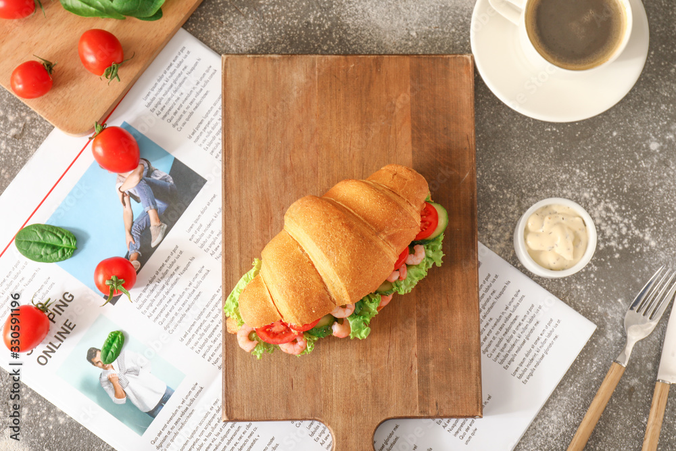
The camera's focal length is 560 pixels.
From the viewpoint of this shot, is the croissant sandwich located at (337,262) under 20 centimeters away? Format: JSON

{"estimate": false}

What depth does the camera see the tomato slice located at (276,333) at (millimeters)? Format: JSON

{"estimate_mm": 381}

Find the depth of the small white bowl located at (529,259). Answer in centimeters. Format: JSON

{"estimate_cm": 40.8}

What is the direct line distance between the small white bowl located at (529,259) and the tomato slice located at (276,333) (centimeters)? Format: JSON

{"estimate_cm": 18.9}

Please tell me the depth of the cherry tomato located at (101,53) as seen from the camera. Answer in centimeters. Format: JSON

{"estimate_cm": 40.4}

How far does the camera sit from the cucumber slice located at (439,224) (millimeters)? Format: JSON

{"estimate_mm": 387}

